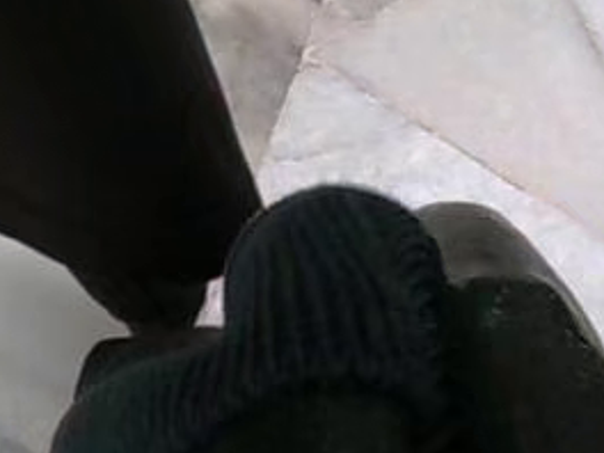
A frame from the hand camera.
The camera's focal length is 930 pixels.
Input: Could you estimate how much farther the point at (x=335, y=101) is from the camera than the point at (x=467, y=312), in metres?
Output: About 0.721 m.
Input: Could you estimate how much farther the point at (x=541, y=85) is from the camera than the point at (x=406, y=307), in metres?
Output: About 0.739 m.
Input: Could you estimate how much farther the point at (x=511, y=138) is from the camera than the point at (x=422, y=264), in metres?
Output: About 0.716 m.
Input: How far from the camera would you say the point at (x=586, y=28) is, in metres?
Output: About 0.824 m.
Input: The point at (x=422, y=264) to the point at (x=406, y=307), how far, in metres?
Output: About 0.005 m.
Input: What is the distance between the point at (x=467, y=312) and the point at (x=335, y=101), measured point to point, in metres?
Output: About 0.729 m.
